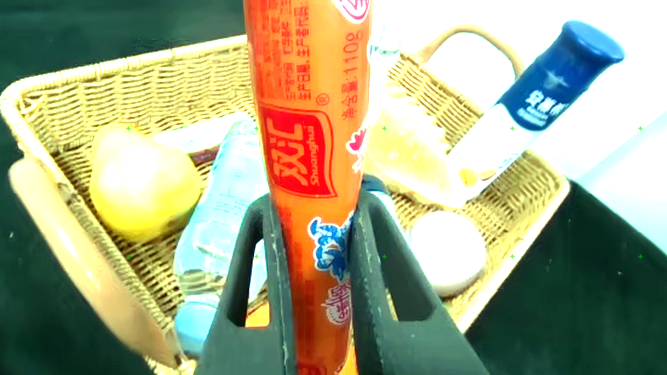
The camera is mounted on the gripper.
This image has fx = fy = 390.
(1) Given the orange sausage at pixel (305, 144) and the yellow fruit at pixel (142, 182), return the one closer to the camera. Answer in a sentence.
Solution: Between the orange sausage at pixel (305, 144) and the yellow fruit at pixel (142, 182), the one that comes first in depth is the orange sausage.
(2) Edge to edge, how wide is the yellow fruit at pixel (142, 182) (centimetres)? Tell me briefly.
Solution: The yellow fruit at pixel (142, 182) measures 6.6 cm across.
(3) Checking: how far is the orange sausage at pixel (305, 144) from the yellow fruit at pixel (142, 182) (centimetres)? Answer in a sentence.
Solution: The orange sausage at pixel (305, 144) and the yellow fruit at pixel (142, 182) are 16.3 cm apart.
